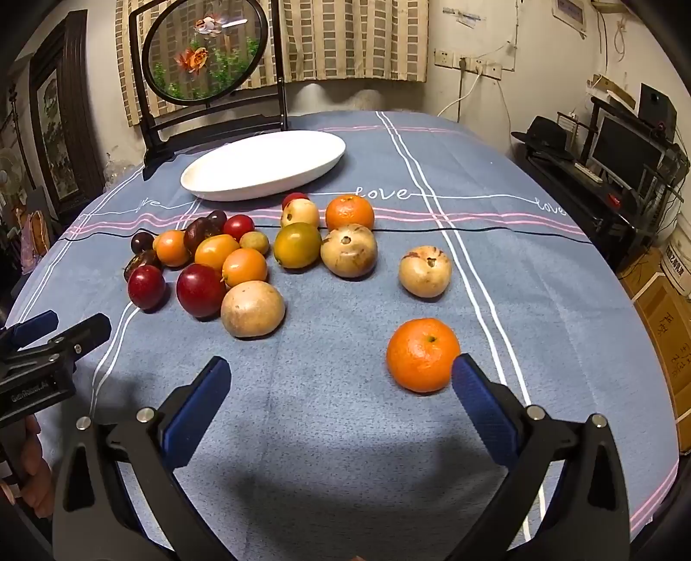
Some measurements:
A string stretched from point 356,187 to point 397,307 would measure 187 millimeters.
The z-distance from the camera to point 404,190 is 304 millimeters.
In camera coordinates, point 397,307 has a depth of 190 millimeters.
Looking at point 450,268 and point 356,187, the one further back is point 356,187.
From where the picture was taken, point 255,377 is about 152 millimeters away.
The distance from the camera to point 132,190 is 404 millimeters.
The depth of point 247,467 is 113 millimeters.
